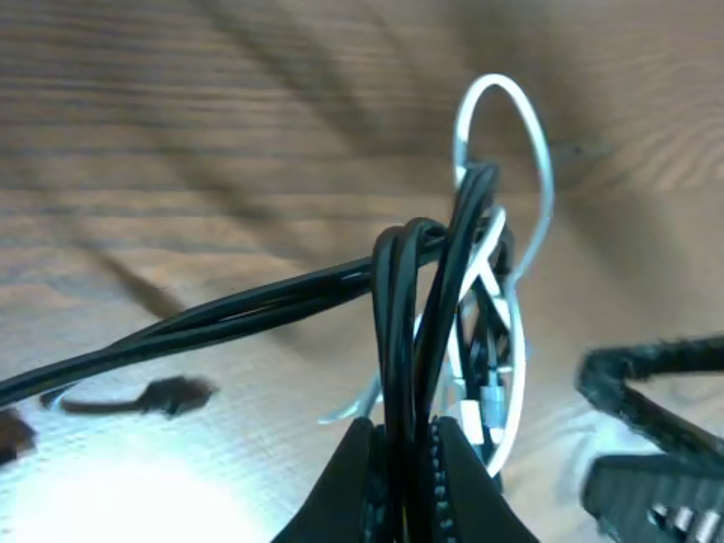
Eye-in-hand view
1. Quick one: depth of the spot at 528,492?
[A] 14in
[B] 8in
[A] 14in
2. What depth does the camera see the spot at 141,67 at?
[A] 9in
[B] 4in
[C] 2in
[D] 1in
[A] 9in
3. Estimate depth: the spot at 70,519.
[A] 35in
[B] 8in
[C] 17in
[B] 8in
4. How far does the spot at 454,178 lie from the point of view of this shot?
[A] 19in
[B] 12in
[B] 12in
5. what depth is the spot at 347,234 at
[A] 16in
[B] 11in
[B] 11in
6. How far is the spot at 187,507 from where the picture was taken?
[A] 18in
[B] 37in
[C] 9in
[C] 9in
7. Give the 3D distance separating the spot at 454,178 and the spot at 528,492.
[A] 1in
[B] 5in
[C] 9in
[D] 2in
[C] 9in
